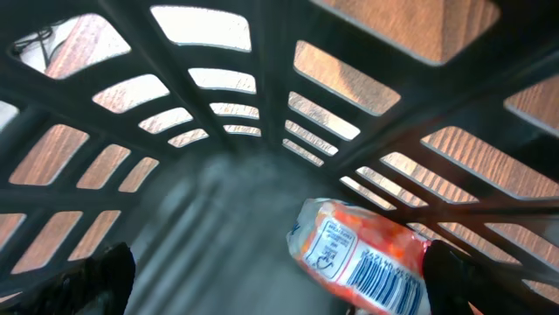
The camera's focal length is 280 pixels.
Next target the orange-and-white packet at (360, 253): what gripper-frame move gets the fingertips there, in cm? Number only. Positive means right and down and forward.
2.7, -0.4, -0.1
